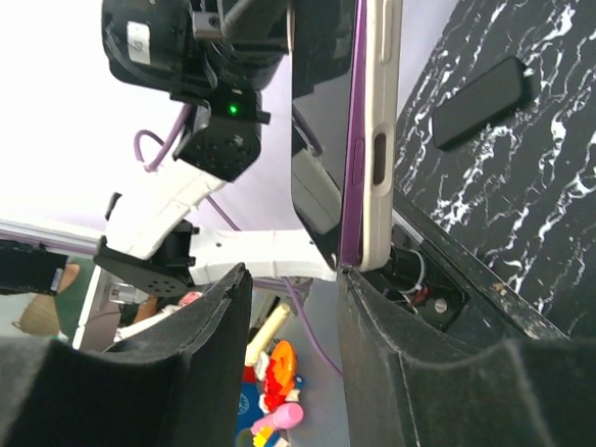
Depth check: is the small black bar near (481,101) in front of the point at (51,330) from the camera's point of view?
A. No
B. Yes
B

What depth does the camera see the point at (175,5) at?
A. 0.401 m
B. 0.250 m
B

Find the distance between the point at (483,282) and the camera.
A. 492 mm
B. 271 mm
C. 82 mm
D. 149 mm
A

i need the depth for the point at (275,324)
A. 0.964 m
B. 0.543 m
A

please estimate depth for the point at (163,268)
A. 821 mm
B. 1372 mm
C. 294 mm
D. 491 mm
D

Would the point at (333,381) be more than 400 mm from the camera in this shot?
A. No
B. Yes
B

